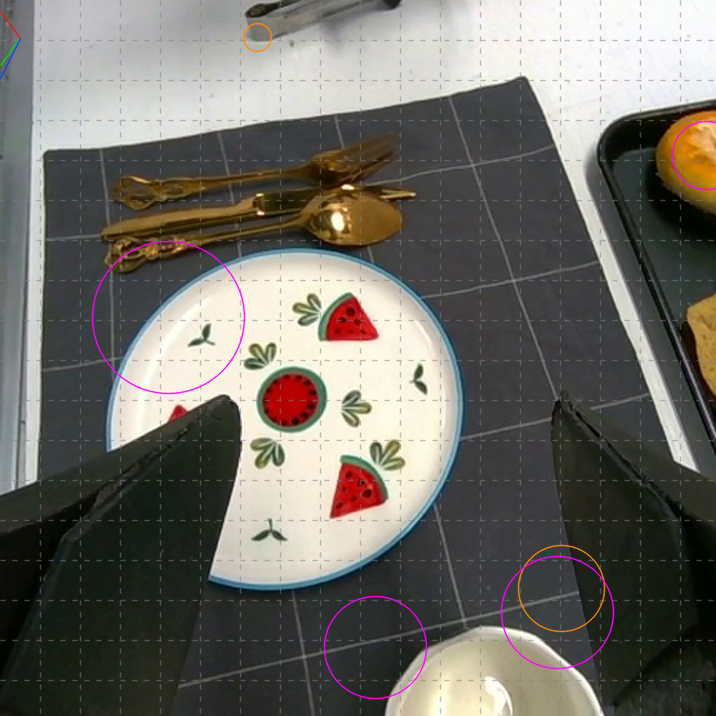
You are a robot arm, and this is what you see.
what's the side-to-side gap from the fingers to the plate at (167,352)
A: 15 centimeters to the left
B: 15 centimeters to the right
A
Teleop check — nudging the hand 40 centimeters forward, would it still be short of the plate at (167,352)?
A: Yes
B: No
B
